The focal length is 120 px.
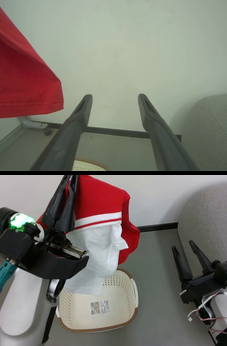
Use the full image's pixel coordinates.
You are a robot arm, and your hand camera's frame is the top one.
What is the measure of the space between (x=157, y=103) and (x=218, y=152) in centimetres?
30.4

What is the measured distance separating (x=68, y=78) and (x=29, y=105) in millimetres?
477

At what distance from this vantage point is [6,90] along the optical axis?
0.477ft

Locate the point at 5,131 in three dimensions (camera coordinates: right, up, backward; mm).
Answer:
(-682, -288, -735)

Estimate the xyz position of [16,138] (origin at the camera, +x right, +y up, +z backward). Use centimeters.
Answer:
(-67.0, -36.6, -80.3)

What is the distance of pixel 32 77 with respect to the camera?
0.523ft

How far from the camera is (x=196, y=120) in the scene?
0.355 metres

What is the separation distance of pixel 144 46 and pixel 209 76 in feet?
0.875

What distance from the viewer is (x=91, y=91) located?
1.997ft

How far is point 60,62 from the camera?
0.592m

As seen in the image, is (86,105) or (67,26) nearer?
(86,105)

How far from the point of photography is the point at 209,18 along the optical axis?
0.351 meters

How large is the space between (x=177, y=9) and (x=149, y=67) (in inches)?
8.05

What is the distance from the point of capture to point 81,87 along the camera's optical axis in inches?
24.31

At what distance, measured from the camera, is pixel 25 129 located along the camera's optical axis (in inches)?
34.18

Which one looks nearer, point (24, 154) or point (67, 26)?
point (67, 26)
